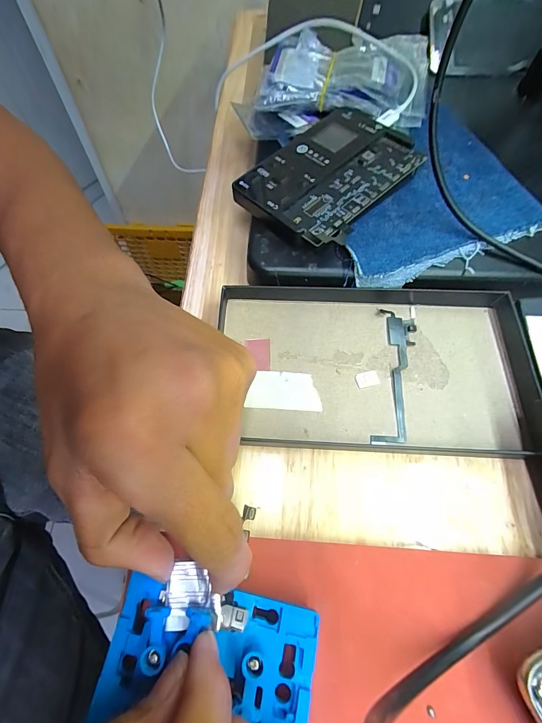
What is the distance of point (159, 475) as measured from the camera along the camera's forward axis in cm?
8.1

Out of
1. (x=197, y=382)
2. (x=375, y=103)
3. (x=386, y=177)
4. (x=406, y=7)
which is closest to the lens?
(x=197, y=382)

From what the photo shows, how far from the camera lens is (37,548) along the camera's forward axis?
1.095 ft

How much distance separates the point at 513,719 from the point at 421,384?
0.469 feet

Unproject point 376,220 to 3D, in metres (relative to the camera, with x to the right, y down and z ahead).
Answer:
(0.065, -0.085, 0.219)

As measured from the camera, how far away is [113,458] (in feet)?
0.253

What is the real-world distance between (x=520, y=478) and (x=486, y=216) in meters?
0.157

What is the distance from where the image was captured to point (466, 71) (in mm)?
292

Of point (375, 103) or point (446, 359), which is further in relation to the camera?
point (375, 103)

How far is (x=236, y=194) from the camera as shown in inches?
8.70

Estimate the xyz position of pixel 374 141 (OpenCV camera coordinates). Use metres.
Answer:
(0.065, -0.138, 0.231)

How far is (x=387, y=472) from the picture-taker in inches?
6.68

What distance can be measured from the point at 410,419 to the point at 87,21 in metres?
0.650

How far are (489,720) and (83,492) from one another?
0.175m

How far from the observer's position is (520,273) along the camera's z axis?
20.5 cm

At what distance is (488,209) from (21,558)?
0.520 m

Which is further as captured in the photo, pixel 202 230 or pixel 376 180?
pixel 202 230

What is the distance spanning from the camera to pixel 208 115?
1.853 ft

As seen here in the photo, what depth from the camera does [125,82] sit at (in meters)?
0.526

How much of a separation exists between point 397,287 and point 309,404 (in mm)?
89

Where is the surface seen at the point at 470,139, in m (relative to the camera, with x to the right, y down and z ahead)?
(0.135, -0.149, 0.252)

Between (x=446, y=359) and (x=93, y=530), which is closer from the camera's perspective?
(x=93, y=530)

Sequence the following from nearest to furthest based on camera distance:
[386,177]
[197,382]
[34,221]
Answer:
1. [197,382]
2. [34,221]
3. [386,177]
